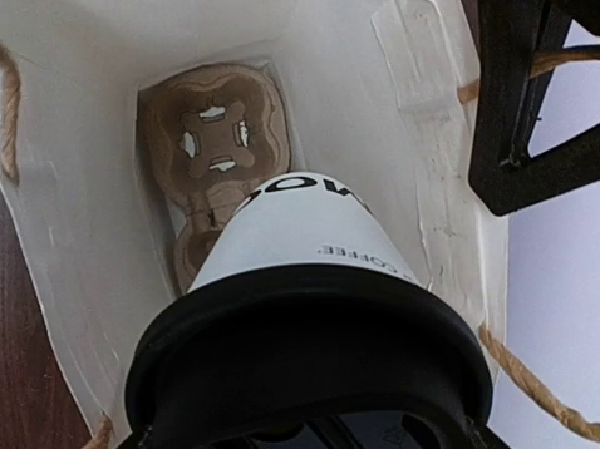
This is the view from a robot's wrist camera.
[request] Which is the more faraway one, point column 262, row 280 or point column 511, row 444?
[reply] Point column 511, row 444.
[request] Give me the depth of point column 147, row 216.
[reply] 28.5cm.
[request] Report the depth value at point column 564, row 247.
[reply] 56.4cm.
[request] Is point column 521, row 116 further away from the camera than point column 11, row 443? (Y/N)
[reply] N.
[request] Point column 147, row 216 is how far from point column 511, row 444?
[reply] 64.6cm.
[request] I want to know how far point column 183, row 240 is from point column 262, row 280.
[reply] 23.2cm.
